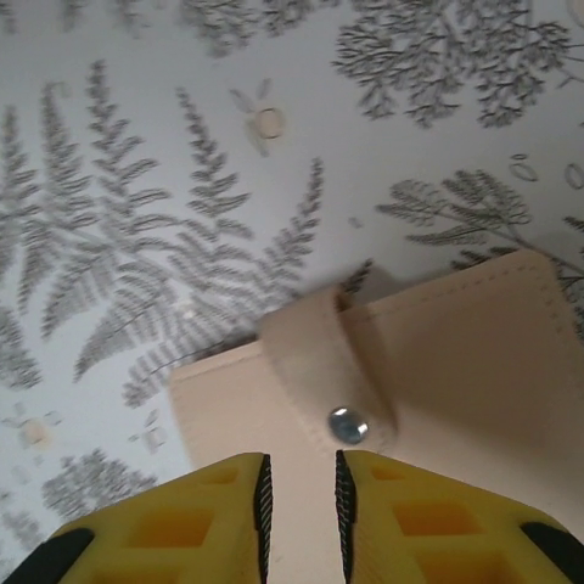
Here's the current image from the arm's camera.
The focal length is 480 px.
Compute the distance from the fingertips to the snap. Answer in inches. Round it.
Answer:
1
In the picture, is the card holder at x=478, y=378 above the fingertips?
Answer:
Yes.
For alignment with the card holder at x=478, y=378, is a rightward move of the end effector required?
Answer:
Yes.
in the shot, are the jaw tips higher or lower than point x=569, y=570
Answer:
Higher.
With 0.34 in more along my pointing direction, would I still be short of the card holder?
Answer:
Yes.
